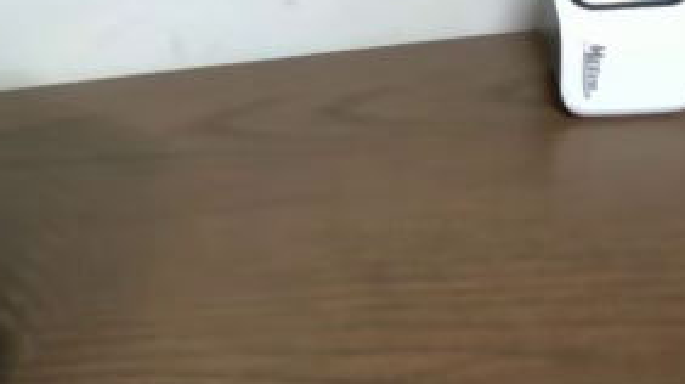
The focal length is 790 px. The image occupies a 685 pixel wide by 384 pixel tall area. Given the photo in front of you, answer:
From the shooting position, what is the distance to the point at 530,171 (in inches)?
17.64

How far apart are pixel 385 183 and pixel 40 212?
0.650 ft

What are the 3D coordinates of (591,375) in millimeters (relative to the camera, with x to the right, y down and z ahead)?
(100, 74, 320)

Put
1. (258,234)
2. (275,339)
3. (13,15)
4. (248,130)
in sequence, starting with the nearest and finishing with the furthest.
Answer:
(275,339) < (258,234) < (248,130) < (13,15)

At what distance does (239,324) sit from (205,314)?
0.74 inches

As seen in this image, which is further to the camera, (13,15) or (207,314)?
(13,15)

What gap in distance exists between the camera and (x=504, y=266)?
1.250ft

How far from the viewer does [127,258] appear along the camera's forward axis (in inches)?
15.88

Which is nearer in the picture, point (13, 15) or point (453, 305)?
point (453, 305)

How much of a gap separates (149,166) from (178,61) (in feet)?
0.474

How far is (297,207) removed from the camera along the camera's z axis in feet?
1.419

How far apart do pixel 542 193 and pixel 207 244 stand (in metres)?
0.182

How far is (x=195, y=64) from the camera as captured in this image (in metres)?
0.602

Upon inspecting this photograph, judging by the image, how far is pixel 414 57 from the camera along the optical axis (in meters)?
0.591

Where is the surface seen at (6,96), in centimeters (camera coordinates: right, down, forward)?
(-25.4, -7.2, 58.6)

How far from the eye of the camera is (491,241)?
0.396 metres

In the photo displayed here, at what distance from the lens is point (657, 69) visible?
1.568 ft

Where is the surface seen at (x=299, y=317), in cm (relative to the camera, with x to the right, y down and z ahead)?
(-2.0, 5.7, 36.0)

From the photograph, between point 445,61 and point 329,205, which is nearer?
point 329,205

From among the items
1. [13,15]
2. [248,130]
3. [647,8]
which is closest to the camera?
[647,8]

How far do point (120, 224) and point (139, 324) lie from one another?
0.086 m

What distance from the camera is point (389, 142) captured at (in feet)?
1.601

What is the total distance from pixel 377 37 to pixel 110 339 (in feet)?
1.105
